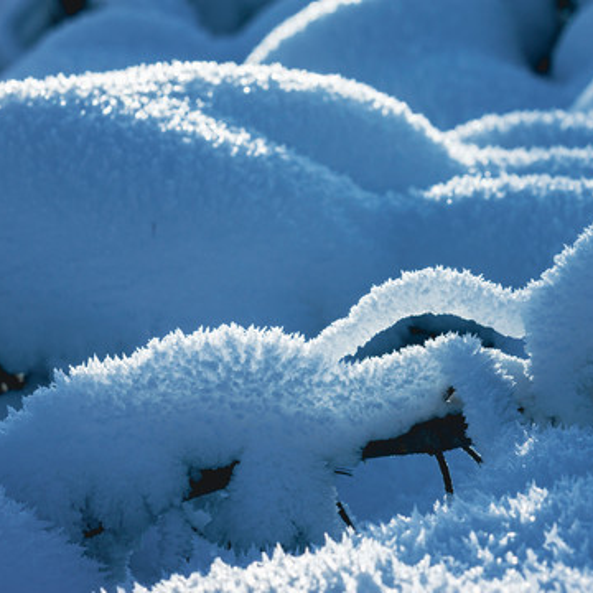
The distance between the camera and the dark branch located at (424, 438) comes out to 1.2 m.
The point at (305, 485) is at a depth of 1.2 m.
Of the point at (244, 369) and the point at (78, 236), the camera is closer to the point at (244, 369).
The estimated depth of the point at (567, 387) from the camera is 1.2 m.
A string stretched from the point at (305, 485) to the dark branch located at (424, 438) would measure 0.1 m.
